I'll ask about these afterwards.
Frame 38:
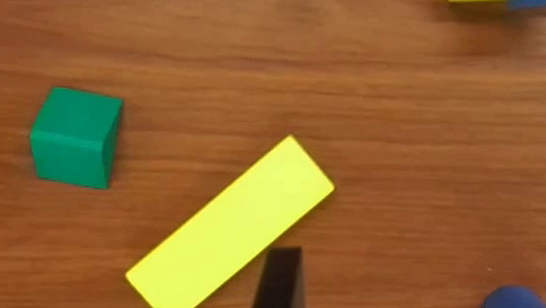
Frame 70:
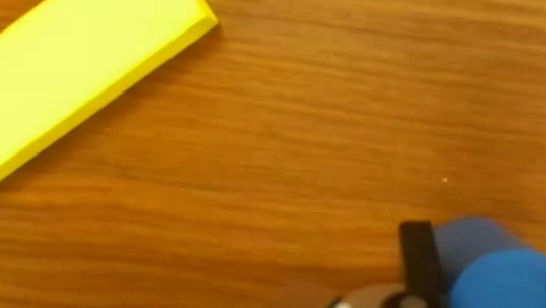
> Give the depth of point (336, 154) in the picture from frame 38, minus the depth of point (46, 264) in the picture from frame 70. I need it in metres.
0.085 m
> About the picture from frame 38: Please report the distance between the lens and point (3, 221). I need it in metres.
0.345 m
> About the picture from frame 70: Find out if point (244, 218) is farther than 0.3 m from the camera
no
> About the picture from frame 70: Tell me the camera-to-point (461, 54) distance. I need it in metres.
0.213 m
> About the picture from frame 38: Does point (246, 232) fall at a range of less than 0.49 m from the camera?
yes
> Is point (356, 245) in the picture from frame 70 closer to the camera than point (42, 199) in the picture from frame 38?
yes
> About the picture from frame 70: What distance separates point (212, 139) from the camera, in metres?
0.231 m
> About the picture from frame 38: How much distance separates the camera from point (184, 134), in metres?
0.336 m
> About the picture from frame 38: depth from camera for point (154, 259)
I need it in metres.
0.322 m
